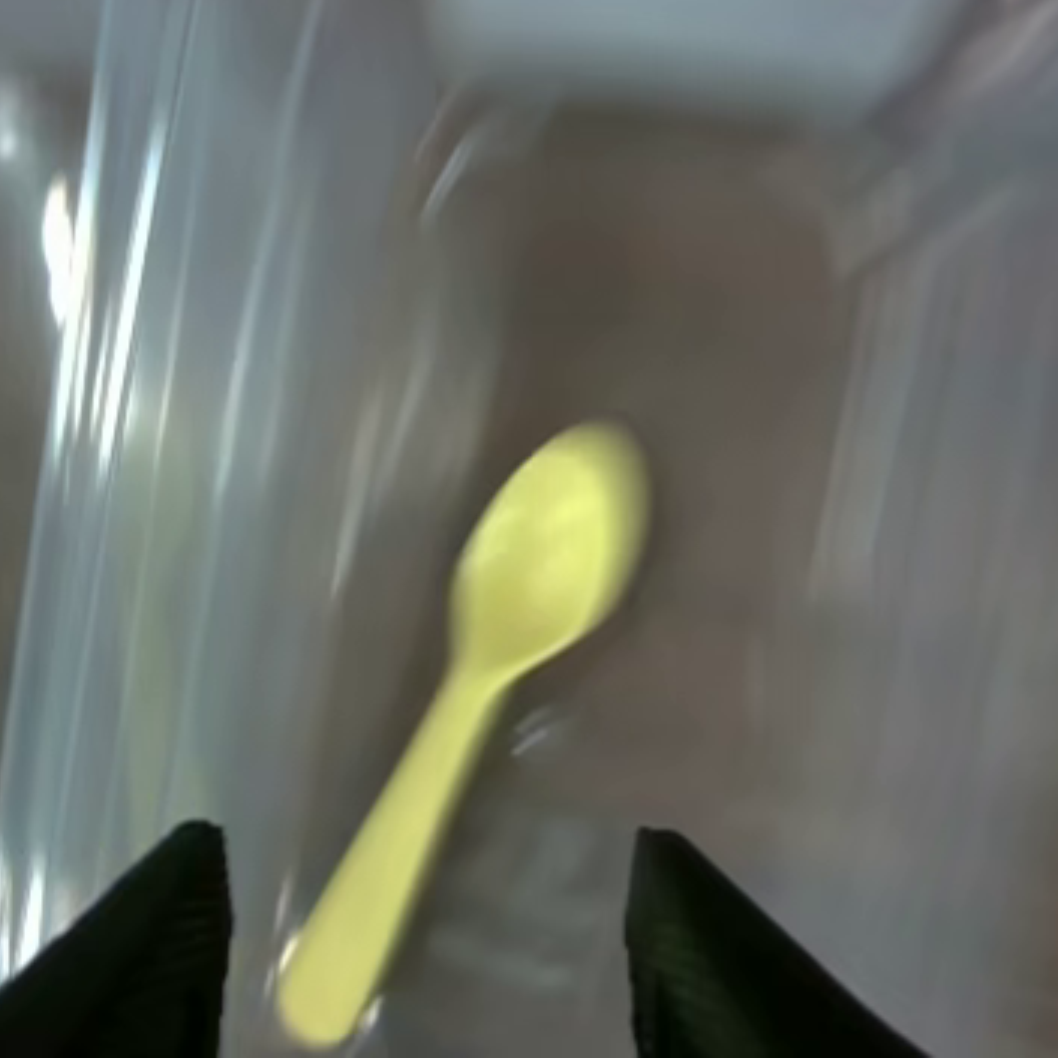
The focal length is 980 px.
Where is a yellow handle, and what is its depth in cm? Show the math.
Pixel: (347, 942)
Endpoints: (357, 836), (424, 870)
Size in pixels = sqrt((424 - 357)**2 + (870 - 836)**2) = 75 px
Real size ~ 1.8 cm
Distance = focal length * real size / size in pixels = 980 * 1.8 / 75 = 23.5 cm
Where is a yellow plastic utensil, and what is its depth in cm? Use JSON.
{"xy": [551, 548], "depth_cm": 20.6}
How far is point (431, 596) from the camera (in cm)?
22.9
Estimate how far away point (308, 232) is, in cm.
23.3
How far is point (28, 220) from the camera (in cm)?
25.2
